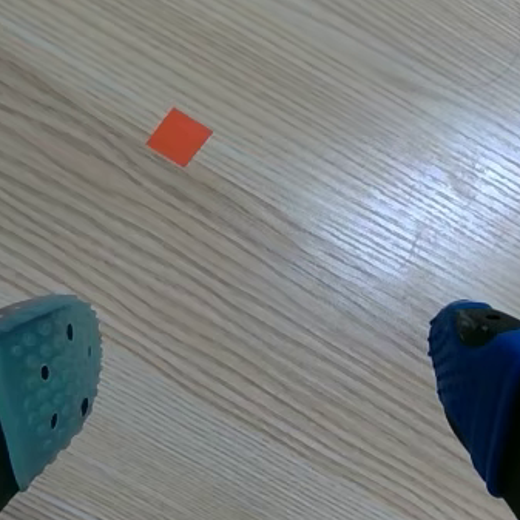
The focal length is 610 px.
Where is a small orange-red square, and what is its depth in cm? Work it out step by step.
Location: (179, 138)
Opposite edges: (166, 158), (191, 118)
Span in the image = sqrt((191 - 166)^2 + (158 - 118)^2) = 47 px
Real span ≈ 2.0 cm
Distance = focal length * real span / span in the image = 610 * 2.0 / 47 = 26.0 cm
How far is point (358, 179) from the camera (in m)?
0.263
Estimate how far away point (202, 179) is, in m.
0.253
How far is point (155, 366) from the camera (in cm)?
23.6
